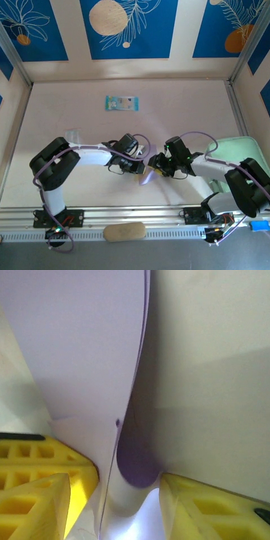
For the sheet at (85, 343), what's the left/right correction for the gripper, in m? 0.013 metres left to line up with the sheet at (85, 343).
In the direction the gripper is pointing, how far off is the sheet at (85, 343), in m? The sheet at (85, 343): 0.028 metres.
